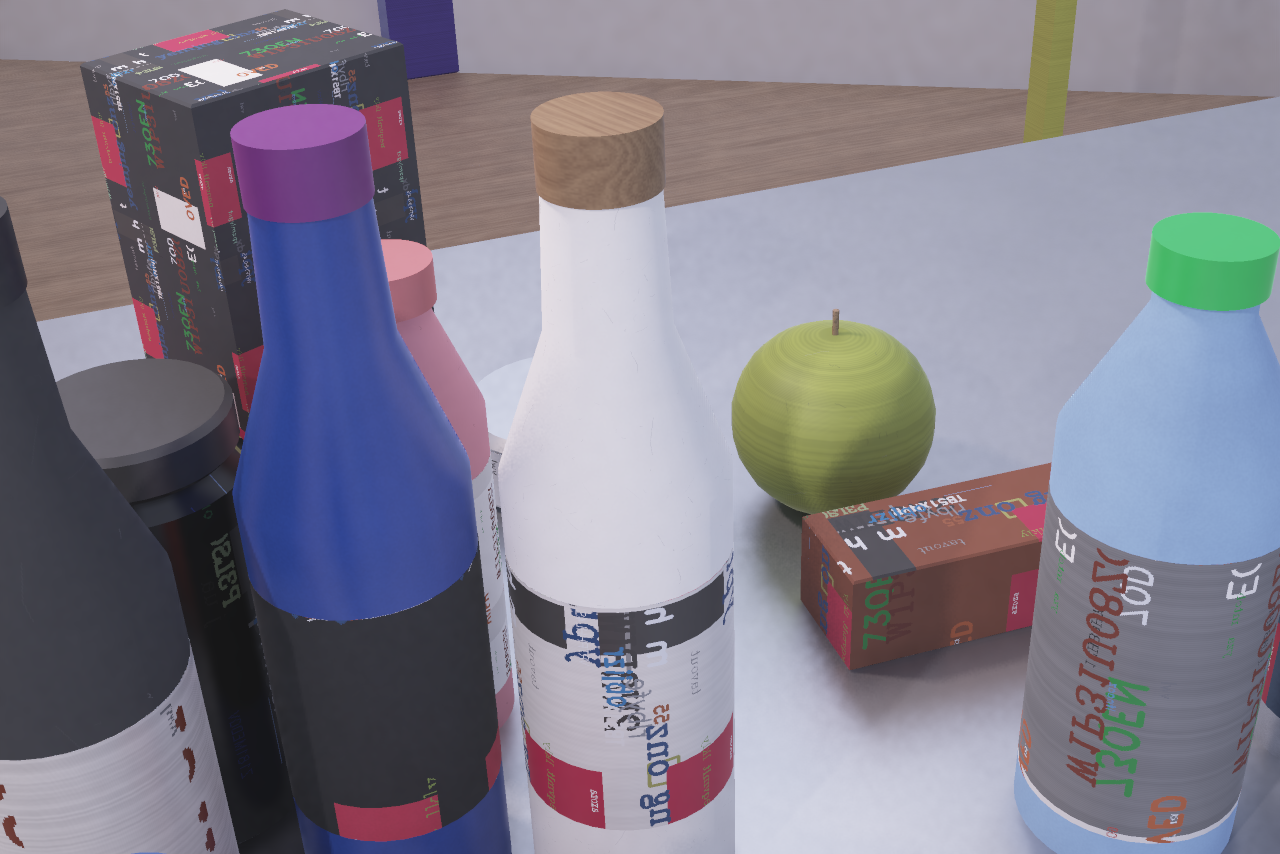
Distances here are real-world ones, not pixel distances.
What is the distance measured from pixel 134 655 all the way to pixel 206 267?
0.153 meters

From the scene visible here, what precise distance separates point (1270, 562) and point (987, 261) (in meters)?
0.437

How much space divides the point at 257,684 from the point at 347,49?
0.629 feet

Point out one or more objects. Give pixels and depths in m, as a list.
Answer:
- bottle (1160, 562): 0.393 m

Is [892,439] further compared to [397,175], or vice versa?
[892,439]

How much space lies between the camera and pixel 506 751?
505 millimetres

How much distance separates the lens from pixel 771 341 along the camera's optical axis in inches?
23.70

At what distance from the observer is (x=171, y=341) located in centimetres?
49.8

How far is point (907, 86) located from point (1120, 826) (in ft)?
10.112

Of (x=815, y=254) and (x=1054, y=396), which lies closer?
(x=1054, y=396)

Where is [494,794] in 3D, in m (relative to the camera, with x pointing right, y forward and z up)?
(-0.041, 0.437, -0.104)

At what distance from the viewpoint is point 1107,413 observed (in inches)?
15.54

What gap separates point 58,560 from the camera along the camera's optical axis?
12.96 inches

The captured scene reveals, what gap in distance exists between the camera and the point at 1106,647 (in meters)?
0.414

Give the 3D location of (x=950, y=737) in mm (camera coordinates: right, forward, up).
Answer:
(101, 503, -101)

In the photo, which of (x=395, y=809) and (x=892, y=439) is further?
(x=892, y=439)

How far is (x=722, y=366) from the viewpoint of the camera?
72.6 cm

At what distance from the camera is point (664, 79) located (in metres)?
3.468
